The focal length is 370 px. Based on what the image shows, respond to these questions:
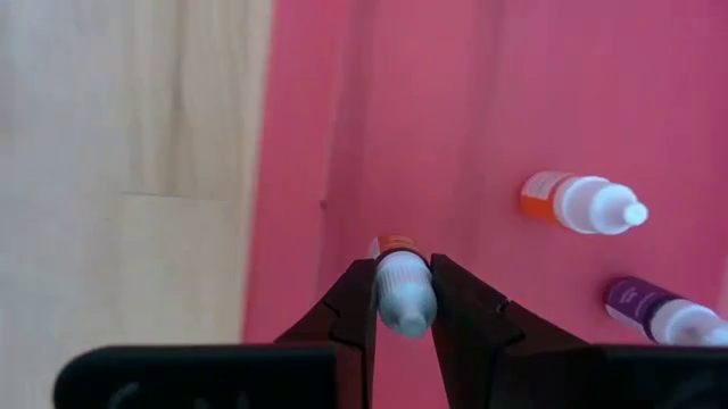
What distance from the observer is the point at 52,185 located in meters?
0.14

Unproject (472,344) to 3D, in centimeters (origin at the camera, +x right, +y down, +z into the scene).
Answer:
(2.1, 2.6, 6.9)

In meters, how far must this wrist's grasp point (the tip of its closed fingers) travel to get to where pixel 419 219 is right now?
0.04

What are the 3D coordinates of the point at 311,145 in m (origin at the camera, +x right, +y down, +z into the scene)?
(-0.020, -0.023, 0.143)

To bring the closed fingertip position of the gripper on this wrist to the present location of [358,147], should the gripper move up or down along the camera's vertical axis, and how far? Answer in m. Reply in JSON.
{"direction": "up", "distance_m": 0.041}

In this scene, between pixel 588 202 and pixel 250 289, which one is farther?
pixel 250 289

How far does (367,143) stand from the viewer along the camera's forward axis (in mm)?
144

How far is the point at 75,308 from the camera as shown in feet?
0.48

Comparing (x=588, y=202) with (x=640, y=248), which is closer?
(x=588, y=202)

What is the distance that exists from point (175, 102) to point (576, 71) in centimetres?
15.5

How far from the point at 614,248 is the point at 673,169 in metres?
0.04

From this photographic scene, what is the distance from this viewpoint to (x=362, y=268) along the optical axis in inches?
3.63

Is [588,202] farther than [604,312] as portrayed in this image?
No

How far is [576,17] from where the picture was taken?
0.14 m

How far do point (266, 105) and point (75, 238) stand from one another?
9.3 cm

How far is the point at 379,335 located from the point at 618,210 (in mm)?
96

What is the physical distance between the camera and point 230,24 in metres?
0.14

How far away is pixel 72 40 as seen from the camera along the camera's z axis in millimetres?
138

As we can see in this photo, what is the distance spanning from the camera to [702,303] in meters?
0.15

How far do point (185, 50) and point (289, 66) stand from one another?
0.130 ft

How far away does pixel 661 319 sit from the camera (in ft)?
0.41

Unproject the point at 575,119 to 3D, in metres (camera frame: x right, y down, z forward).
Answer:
(0.084, -0.034, 0.144)

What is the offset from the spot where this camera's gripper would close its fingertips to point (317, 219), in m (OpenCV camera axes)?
(-0.028, -0.013, 0.037)

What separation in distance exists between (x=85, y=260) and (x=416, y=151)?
0.454 ft

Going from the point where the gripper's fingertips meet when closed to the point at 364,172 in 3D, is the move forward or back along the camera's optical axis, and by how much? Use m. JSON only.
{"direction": "forward", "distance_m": 0.036}
